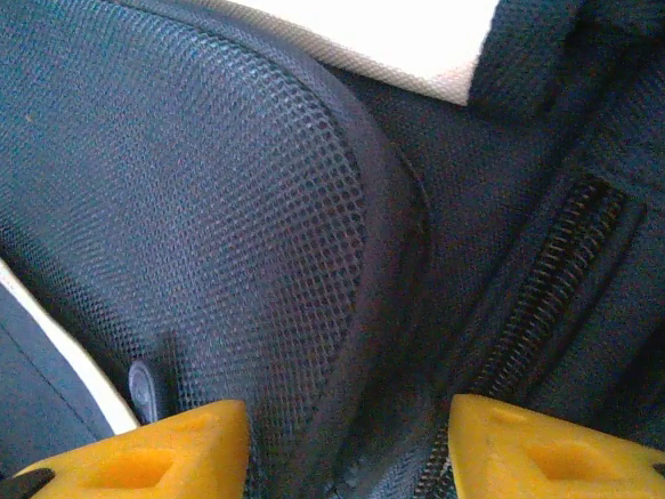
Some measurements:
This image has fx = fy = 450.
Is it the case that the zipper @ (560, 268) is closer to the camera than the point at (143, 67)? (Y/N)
Y
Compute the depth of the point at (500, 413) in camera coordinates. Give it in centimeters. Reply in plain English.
I'd say 7.9 cm.
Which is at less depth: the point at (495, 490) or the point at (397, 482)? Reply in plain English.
Pretty sure it's the point at (495, 490).
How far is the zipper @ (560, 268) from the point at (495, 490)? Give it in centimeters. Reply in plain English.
Approximately 4.0 cm.
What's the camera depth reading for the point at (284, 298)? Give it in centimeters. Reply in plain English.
Maybe 8.8 cm.
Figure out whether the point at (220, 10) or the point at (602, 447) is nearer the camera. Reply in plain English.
The point at (602, 447) is nearer.
